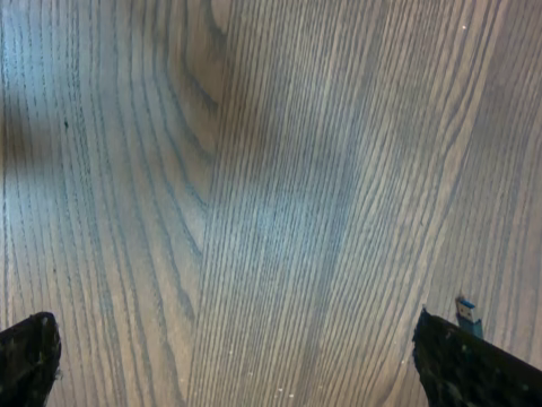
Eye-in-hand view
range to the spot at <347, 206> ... 24.5 centimetres.
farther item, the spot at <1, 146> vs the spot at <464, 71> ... The spot at <464, 71>.
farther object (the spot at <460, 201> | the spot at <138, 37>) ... The spot at <460, 201>.
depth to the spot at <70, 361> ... 24.2 centimetres.
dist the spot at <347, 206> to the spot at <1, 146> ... 21.4 centimetres.
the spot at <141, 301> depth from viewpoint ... 23.9 centimetres.
